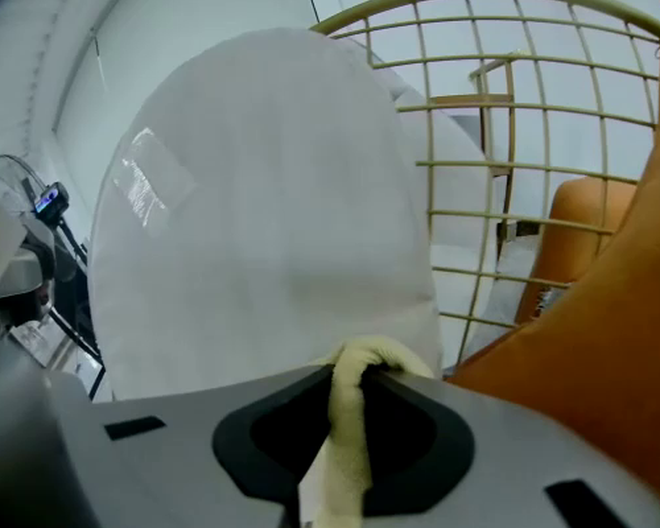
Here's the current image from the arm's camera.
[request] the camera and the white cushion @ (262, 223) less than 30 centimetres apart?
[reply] Yep
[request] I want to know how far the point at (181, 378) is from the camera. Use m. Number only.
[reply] 0.127
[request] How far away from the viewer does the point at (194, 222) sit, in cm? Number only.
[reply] 13.2
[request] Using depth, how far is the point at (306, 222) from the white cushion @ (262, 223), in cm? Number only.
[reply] 3.0
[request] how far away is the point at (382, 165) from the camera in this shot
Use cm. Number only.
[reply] 12.3
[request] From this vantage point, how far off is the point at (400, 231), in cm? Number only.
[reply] 12.9
